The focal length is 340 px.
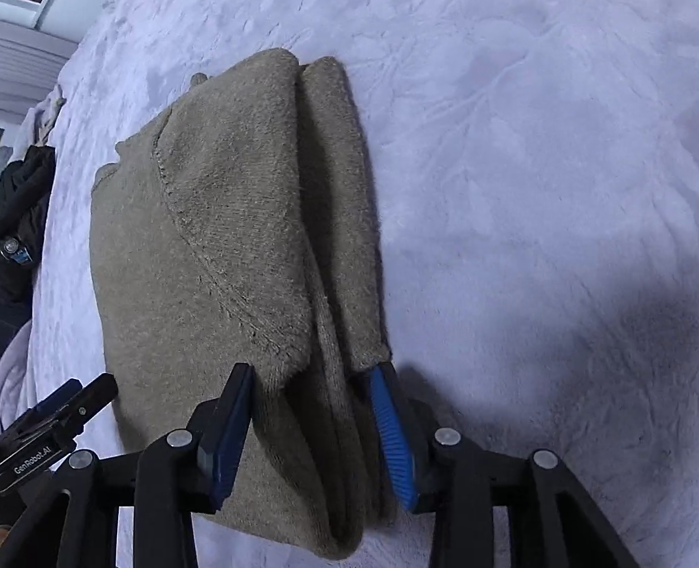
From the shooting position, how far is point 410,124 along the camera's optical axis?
0.135 m

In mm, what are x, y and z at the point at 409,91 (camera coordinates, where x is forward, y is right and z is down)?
(137, 29, -87)

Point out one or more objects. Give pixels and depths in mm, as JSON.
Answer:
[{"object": "sweater", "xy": [220, 252], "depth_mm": 141}]

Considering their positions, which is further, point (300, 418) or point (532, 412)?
point (300, 418)

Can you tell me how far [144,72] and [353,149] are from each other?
34.6 cm

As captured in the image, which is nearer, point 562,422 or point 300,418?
point 562,422

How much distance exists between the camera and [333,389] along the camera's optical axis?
0.125m

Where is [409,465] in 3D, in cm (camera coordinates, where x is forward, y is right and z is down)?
(7.2, 1.5, 4.3)

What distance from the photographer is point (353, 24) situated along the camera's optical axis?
15.8cm

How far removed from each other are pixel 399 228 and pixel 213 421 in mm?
96

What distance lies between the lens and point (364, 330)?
134 mm

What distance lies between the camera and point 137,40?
0.342m

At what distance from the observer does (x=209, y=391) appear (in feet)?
0.465

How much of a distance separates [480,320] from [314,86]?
138 mm

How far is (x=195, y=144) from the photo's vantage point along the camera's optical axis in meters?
0.158

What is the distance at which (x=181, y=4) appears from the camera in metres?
0.274

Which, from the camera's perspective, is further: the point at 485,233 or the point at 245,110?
the point at 245,110

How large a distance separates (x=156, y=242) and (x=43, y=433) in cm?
14.1
